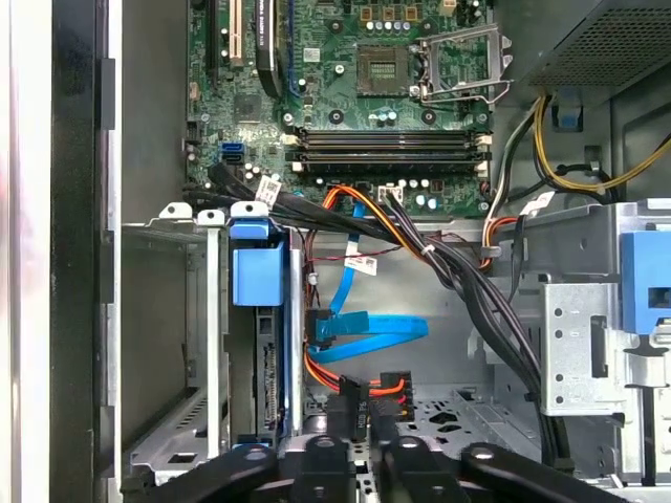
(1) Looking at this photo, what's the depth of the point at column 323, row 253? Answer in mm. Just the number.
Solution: 347
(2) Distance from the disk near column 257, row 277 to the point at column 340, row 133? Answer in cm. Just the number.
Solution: 17.6
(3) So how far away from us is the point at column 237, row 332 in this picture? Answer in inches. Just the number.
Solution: 7.7
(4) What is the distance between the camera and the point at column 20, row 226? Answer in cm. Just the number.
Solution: 35.0
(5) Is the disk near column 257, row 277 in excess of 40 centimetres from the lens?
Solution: Nope
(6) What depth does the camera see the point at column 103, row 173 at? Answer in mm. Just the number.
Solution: 180
